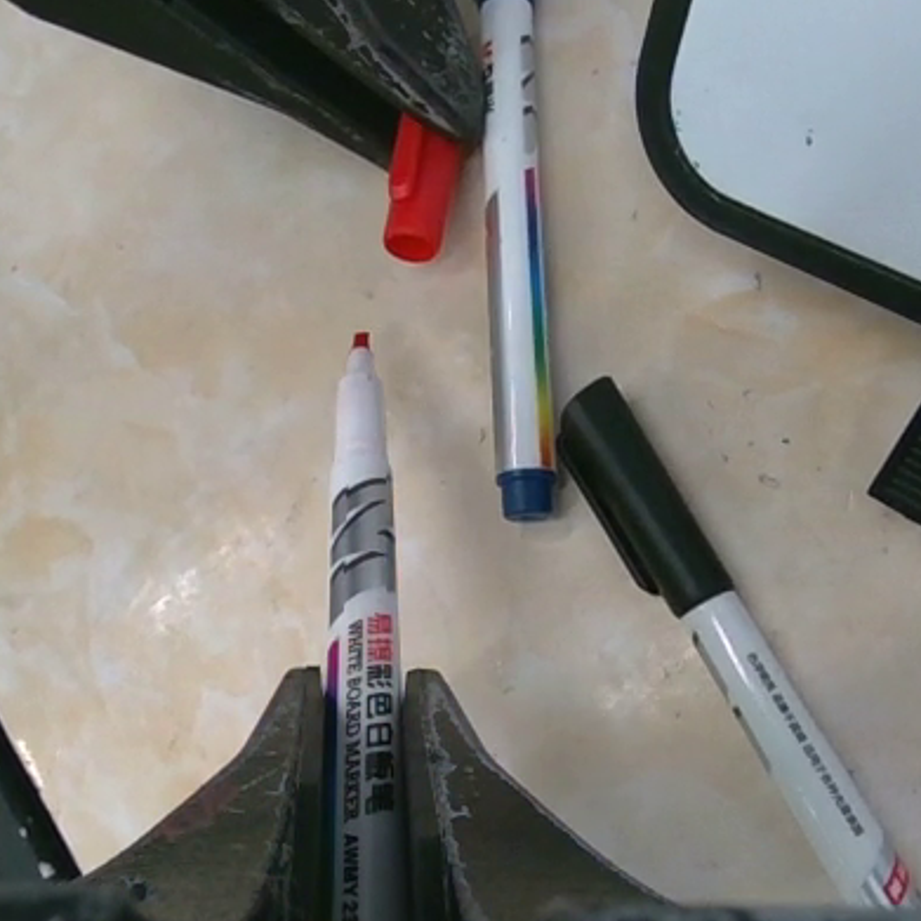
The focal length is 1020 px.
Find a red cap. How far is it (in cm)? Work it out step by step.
Pixel: (427, 158)
Edge pixels: (401, 257), (434, 132)
Size in the image = √((434 − 401)² + (257 − 132)²) = 129 px
Real size ≈ 2.4 cm
Depth = focal length × real size ÷ size in the image = 1020 × 2.4 ÷ 129 = 19.0 cm
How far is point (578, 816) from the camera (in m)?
0.17
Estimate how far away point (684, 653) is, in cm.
17.2
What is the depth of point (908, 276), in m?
0.15
